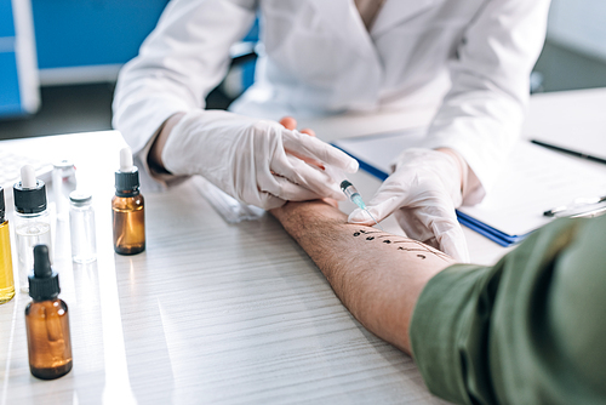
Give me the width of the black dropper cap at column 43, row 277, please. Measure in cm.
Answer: 2.3
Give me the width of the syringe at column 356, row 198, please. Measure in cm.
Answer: 1.0
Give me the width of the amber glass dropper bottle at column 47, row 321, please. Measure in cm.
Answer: 3.2
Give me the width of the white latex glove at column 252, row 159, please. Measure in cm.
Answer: 8.5
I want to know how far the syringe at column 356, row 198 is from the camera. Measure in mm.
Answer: 820
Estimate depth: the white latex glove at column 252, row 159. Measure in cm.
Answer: 84.0
